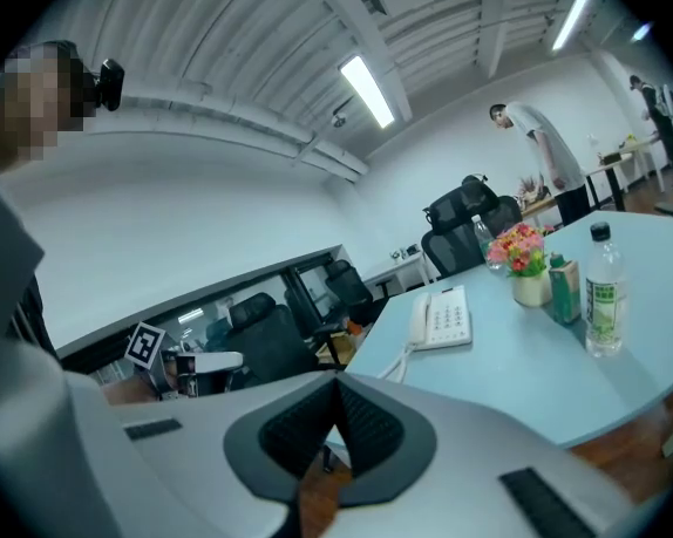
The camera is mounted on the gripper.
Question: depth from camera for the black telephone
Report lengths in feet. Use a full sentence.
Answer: I don't see the black telephone anywhere in the frame.

